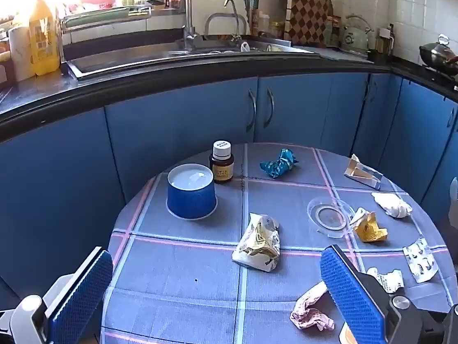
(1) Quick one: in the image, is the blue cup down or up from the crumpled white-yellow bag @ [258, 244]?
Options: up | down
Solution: up
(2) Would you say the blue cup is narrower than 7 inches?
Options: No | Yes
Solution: Yes
